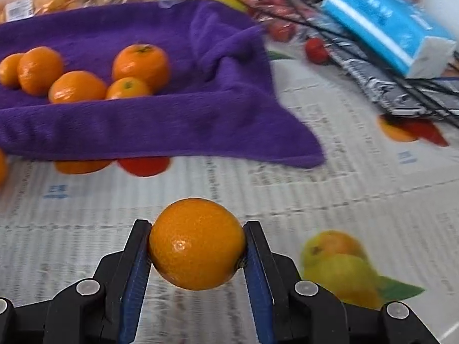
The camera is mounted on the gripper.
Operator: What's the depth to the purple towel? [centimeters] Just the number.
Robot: 18.5
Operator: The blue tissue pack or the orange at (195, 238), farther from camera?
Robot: blue tissue pack
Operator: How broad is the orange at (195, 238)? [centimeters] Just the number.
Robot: 3.2
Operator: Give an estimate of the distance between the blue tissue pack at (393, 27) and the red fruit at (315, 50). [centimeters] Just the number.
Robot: 9.2
